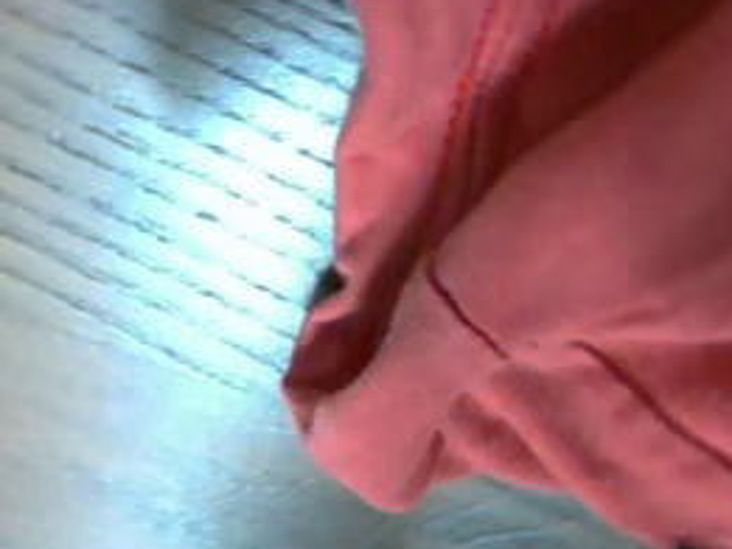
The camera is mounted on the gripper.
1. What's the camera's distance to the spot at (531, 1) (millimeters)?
117 mm
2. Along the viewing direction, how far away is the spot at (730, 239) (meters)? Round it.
0.11 m
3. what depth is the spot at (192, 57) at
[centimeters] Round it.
13 cm
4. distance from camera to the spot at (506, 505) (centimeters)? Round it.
17 cm
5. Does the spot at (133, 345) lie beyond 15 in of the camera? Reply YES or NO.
NO
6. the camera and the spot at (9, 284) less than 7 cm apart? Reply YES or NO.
NO
